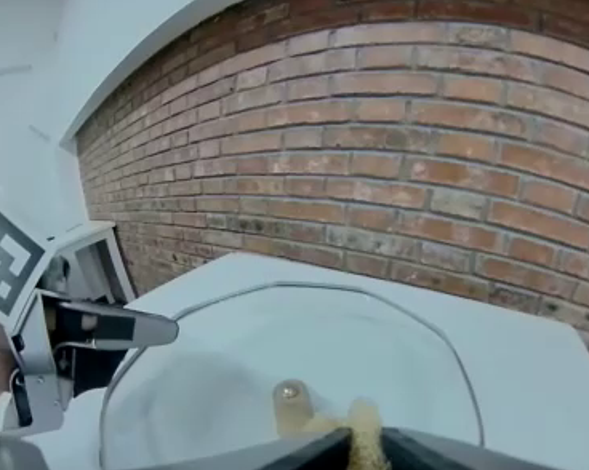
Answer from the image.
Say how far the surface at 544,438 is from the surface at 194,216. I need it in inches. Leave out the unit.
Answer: 42.5
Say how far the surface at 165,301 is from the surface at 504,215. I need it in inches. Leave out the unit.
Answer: 26.6
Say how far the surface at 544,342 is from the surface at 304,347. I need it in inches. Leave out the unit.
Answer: 14.7
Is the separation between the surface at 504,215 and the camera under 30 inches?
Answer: yep
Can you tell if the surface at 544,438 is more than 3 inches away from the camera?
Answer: yep
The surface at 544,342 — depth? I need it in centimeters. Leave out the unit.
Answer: 21.1
